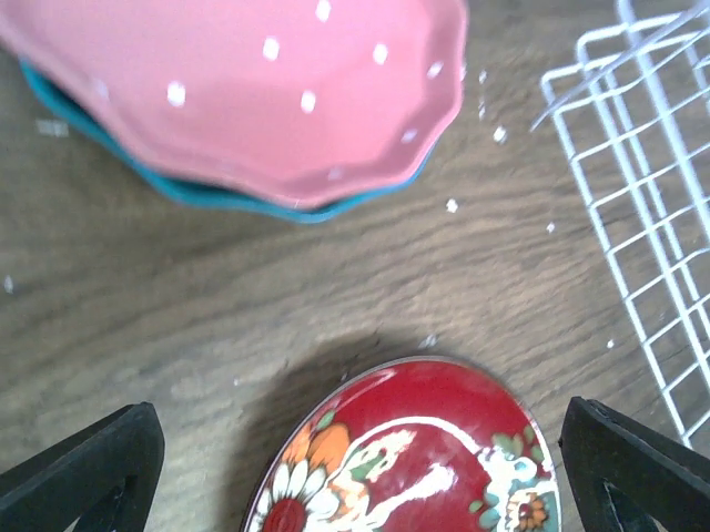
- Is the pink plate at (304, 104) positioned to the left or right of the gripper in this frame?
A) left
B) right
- A
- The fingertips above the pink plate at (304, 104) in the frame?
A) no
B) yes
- A
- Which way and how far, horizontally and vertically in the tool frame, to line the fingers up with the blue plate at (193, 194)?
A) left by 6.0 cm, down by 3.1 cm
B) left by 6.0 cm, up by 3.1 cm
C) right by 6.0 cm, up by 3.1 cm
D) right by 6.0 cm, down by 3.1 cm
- B
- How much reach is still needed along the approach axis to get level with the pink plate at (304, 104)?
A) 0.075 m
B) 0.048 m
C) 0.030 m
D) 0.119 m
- D
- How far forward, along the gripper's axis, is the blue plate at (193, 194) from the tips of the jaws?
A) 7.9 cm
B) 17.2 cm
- A
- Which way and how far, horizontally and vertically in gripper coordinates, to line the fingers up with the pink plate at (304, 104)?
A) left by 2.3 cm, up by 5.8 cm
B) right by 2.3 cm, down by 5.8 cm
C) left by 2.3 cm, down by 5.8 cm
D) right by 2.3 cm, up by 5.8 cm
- A
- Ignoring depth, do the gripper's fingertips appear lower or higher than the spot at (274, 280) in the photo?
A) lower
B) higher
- A
